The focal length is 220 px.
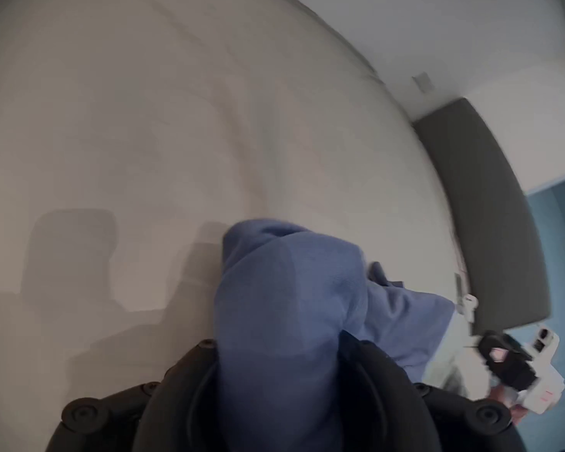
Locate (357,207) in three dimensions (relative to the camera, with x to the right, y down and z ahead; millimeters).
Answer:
(83, -21, 231)

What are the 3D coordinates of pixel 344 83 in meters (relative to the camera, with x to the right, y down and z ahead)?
(0.133, -0.314, 0.404)

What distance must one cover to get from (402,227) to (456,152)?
1.286m

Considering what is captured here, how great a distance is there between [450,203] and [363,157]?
3.841 ft

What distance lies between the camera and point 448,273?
0.517 m

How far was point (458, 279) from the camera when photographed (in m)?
0.651

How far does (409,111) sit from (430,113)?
175mm

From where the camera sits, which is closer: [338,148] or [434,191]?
[338,148]

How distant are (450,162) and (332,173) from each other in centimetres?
139.0

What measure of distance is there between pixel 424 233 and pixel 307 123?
366 millimetres

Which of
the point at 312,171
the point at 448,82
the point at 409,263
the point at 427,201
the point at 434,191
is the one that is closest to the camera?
the point at 312,171

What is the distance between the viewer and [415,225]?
37.9 centimetres

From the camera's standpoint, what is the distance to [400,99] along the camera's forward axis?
1227 millimetres

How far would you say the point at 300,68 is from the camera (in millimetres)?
274

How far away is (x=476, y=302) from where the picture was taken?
2.475 feet

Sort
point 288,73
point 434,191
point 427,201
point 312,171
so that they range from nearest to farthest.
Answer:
point 312,171
point 288,73
point 427,201
point 434,191

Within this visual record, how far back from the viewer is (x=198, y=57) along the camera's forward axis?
0.149m

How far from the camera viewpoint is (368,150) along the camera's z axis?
0.322 m

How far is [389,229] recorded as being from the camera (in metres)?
0.273

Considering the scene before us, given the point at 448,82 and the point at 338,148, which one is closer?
the point at 338,148

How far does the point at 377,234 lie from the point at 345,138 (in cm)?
13.6

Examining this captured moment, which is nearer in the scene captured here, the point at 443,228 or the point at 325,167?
the point at 325,167

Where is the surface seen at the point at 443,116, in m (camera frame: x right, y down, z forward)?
(1.135, -0.799, 1.157)
